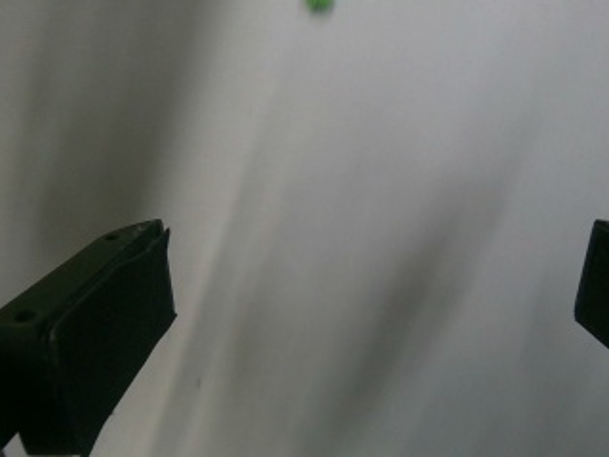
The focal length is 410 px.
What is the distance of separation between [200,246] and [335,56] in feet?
0.248

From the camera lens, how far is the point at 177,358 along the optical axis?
150mm

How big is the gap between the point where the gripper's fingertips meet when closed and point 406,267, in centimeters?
2.7

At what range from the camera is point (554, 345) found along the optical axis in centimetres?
12.5

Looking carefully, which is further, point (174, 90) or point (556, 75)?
point (174, 90)

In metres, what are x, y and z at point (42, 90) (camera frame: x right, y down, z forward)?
(-0.088, -0.047, 0.145)

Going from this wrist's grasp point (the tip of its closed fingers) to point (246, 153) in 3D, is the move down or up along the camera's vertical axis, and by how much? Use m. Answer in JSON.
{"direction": "up", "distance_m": 0.026}

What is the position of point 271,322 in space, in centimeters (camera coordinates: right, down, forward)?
(-1.1, 3.2, 14.1)

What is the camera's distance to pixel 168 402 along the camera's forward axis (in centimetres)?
15.3

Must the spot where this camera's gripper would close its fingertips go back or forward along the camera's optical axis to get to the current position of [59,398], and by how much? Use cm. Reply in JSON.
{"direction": "back", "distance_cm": 5.2}

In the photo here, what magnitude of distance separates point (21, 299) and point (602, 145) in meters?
0.143

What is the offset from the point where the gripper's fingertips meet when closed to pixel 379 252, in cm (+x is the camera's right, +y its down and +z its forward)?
(0.7, 0.6, 2.0)

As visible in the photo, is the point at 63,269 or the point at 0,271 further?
the point at 0,271

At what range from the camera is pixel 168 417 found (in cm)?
15.4

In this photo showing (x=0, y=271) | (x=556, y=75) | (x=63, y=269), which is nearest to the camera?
(x=63, y=269)

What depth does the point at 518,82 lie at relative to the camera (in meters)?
0.117

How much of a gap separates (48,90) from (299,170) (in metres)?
0.090

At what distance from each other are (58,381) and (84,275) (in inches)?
0.66

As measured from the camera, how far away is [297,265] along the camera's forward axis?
0.137 m

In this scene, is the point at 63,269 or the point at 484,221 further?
the point at 484,221

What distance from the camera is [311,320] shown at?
0.138 meters

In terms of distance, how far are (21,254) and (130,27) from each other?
0.296ft

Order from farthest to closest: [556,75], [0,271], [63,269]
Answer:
[0,271], [556,75], [63,269]

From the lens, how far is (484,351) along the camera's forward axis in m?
0.129

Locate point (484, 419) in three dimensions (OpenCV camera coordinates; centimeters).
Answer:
(6.0, 6.3, 13.2)

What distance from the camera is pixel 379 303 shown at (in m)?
0.133

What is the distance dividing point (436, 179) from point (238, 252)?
0.068 metres
